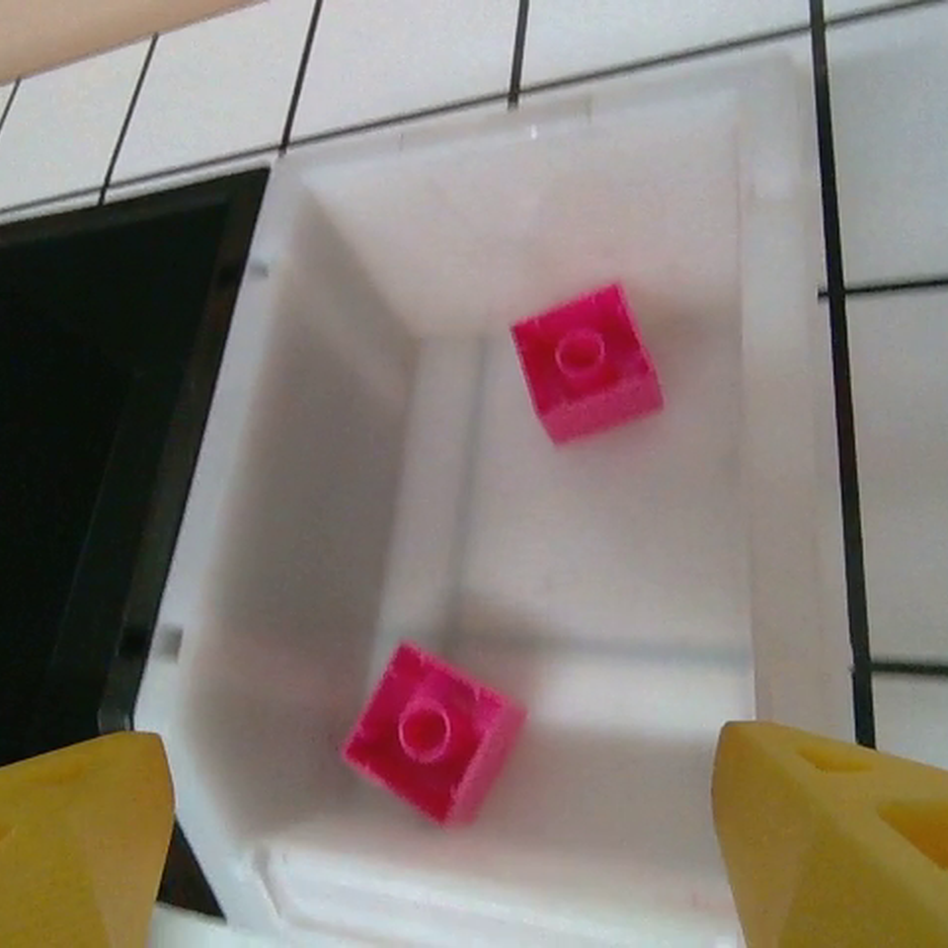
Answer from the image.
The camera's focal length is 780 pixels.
In screen terms, is the pink brick at (589, 370) up or down from the white bin at (625, 577)?
Options: up | down
Answer: up
The gripper should line up with the pink brick at (589, 370); which way should it move sideways?
Options: right | left
Answer: right
Assuming the camera doesn't move, which way should the white bin at (625, 577) be pushed sideways so it sits in the horizontal centre of the image?
Options: right | left
Answer: left
After a forward step of 8 centimeters, would the gripper's fingertips sit beyond the pink brick at (589, 370)?
Options: No | Yes
Answer: No
